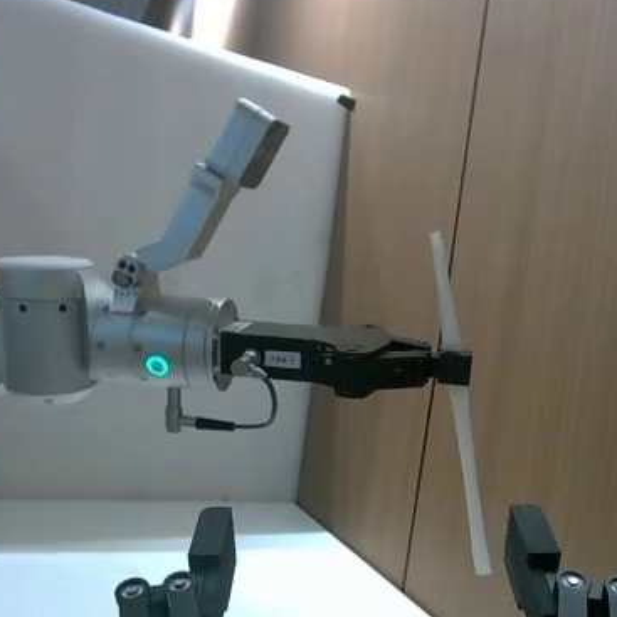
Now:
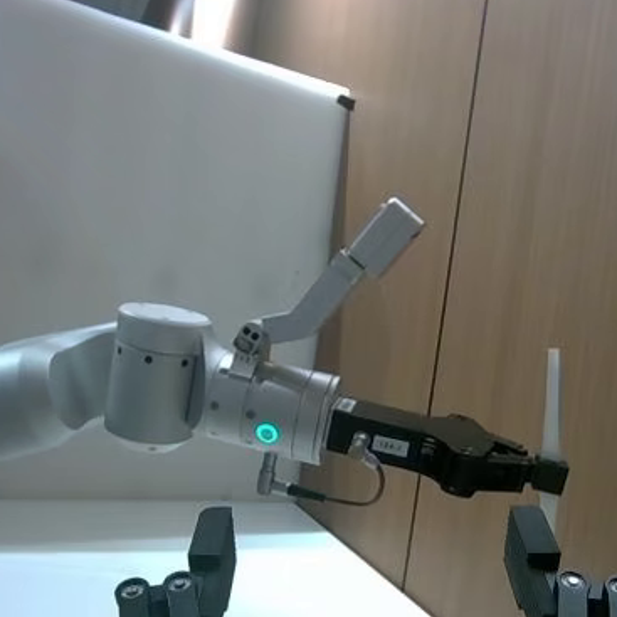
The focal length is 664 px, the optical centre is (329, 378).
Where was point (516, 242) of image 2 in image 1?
[517, 243]
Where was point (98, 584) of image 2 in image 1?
[98, 584]
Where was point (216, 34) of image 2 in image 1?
[216, 34]
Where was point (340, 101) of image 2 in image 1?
[340, 101]
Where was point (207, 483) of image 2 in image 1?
[207, 483]
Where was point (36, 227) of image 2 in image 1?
[36, 227]
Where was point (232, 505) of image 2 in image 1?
[232, 505]
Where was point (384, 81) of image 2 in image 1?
[384, 82]
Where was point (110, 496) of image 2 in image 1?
[110, 497]
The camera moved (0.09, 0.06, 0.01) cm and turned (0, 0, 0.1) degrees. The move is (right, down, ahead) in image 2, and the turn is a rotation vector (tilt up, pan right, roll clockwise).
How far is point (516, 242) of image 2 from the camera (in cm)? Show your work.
Same point in image 1: (517, 243)
Lens distortion: small
Without the rotation = (517, 243) rotated by (0, 0, -0.1) degrees = (517, 243)
Shift in x = 517 - 516 = 1 px, too small to triangulate
Depth by eye ~ 66.2 cm
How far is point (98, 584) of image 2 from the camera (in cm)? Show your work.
Same point in image 1: (98, 584)
Lens distortion: small
Without the rotation = (98, 584) rotated by (0, 0, -0.1) degrees = (98, 584)
Shift in x = 98 - 98 = 0 px, too small to triangulate
Depth by eye ~ 71.5 cm
